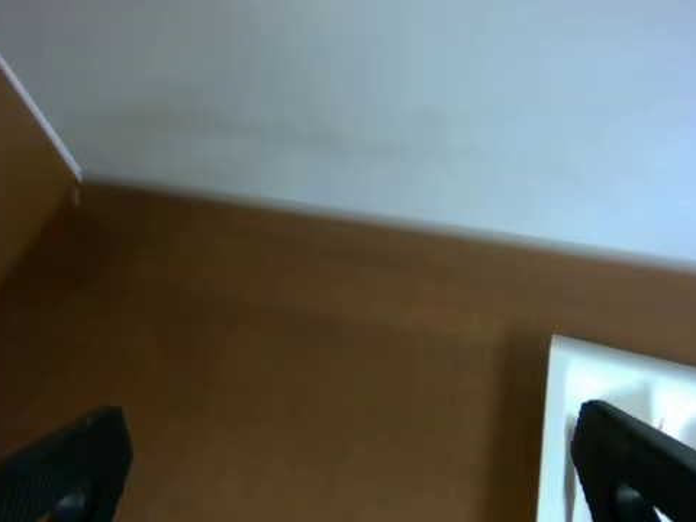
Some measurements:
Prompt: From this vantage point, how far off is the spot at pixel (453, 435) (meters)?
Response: 0.465

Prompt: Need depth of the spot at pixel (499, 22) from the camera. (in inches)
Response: 15.4

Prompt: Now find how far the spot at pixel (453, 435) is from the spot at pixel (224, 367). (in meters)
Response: 0.253

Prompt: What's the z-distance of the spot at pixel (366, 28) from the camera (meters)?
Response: 0.425

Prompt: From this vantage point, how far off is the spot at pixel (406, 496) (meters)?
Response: 0.436

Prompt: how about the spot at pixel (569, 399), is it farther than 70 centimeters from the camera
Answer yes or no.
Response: No

